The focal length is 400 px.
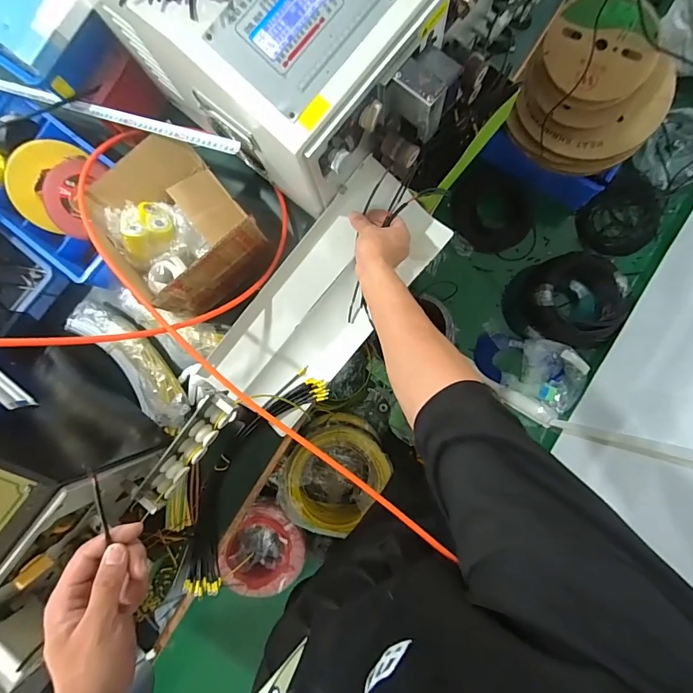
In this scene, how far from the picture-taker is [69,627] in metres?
0.333

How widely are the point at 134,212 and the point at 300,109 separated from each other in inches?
11.73

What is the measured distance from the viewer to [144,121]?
60.6 centimetres

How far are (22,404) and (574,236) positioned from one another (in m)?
1.571

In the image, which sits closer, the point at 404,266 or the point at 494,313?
the point at 404,266

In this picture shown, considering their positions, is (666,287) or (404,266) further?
(666,287)

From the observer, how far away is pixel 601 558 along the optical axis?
0.745 ft

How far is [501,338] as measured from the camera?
1.392 metres

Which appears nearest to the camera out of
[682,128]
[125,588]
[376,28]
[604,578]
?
[604,578]

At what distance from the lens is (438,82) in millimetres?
487

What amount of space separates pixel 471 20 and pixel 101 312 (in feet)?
2.506

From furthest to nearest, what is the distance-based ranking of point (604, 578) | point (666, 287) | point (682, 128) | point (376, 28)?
point (682, 128) > point (666, 287) > point (376, 28) > point (604, 578)

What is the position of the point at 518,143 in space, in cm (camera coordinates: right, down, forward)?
(54.5, -64.5, 128.0)

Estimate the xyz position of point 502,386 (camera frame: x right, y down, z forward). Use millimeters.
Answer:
(528, 136, 1367)

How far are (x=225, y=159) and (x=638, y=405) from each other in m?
1.089

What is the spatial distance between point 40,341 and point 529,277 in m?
1.367

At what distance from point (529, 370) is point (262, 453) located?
1031mm

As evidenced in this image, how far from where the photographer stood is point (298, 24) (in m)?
0.460

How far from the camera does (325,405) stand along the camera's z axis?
4.650 ft

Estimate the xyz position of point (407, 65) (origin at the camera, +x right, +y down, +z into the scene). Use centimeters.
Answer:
(7.4, -34.5, 49.5)

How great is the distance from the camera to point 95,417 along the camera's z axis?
2.323 feet

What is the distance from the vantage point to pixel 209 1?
442 mm

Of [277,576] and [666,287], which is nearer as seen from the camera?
[666,287]
